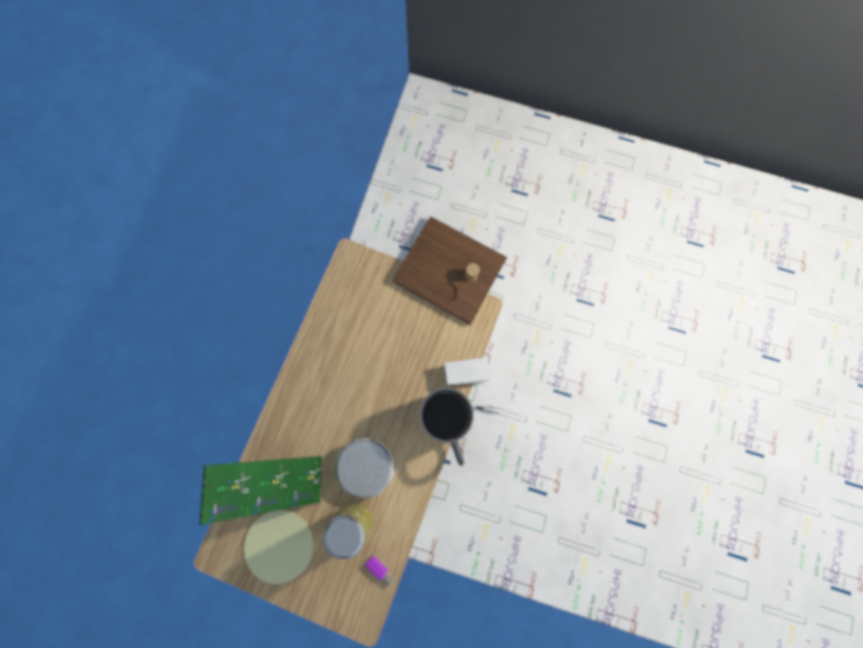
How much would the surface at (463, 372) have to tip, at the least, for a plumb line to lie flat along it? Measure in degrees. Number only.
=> 90
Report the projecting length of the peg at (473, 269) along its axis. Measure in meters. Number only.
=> 0.038
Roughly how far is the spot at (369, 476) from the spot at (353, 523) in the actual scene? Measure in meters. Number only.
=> 0.112
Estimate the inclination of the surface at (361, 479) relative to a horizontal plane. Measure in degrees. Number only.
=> 0
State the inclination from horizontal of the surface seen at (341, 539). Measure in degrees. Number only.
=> 0
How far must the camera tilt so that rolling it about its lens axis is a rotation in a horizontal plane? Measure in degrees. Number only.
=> 9
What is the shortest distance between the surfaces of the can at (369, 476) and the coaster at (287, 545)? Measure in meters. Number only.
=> 0.076
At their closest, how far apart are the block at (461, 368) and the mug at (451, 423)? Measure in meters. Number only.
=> 0.009
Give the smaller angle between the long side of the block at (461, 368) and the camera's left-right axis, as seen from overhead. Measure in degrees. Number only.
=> 7
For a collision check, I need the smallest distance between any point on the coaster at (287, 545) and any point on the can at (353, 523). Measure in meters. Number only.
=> 0.040
